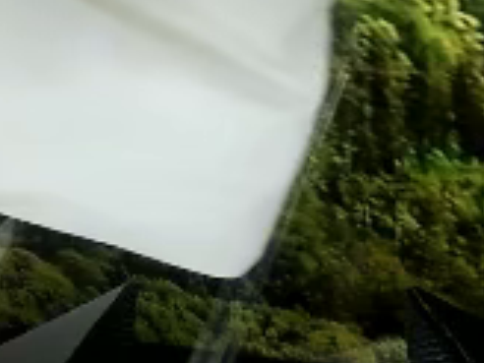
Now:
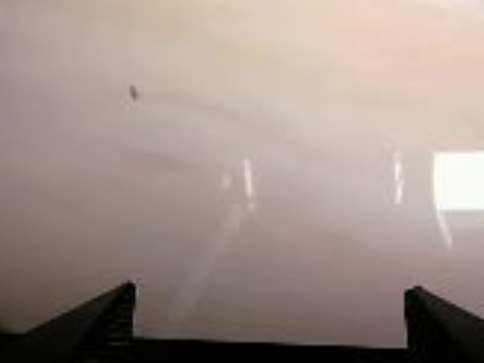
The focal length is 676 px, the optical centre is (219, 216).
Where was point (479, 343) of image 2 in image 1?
on the gripper
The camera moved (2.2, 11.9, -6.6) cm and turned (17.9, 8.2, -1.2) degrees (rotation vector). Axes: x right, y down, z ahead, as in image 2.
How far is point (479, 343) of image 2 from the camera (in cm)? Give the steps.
Match in image 1: it moves with the camera, so can't triangulate
Estimated depth ≈ 13.6 cm
